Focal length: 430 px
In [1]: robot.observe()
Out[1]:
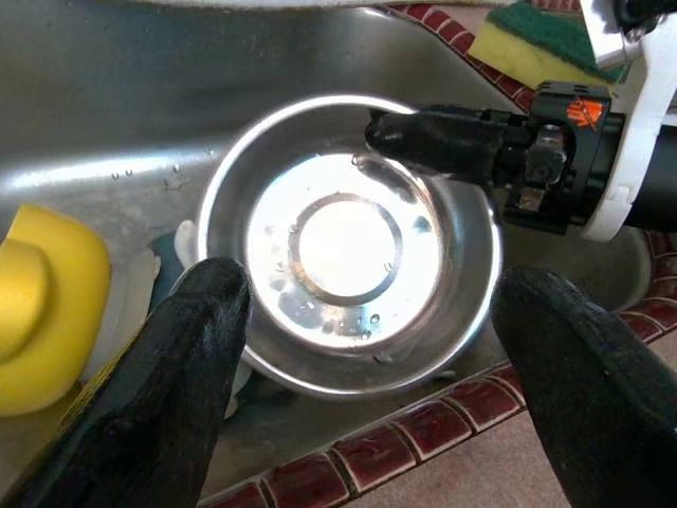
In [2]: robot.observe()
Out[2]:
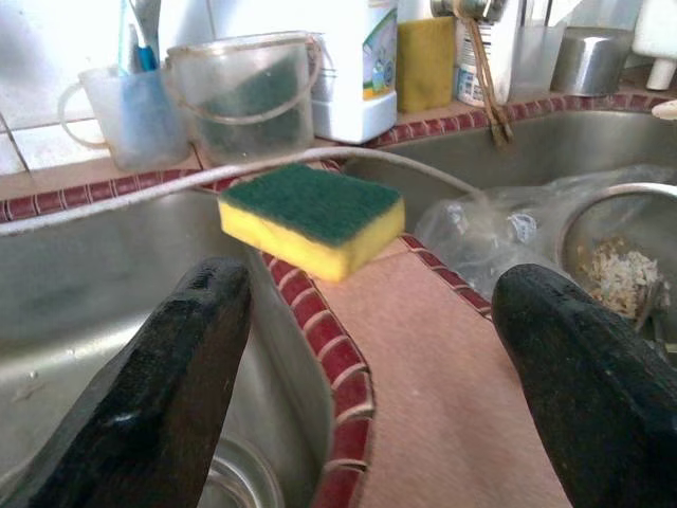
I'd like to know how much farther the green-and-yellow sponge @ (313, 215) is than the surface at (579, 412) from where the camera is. Roughly 17.2 centimeters farther from the camera.
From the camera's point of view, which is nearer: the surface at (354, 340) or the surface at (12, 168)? The surface at (354, 340), it seems.
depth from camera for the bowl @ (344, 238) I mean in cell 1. The bowl @ (344, 238) sits about 20.7 centimeters away.
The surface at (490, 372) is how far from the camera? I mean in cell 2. Close to 17.2 centimeters.
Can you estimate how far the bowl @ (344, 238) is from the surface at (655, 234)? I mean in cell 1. roughly 16.3 centimeters
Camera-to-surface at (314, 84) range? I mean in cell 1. 38.0 centimeters or so.
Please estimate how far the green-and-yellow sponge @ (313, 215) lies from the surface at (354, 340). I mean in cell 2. ~8.1 centimeters
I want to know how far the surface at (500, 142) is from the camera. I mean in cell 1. 16.7 centimeters.
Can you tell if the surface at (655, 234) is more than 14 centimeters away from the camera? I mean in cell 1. yep
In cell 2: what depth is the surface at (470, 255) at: It's roughly 41.7 centimeters from the lens.
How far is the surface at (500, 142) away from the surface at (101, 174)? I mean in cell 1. They're about 31.1 centimeters apart.
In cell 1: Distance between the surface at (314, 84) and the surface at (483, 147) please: Around 24.9 centimeters, point to point.
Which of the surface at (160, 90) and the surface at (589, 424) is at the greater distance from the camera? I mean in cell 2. the surface at (160, 90)
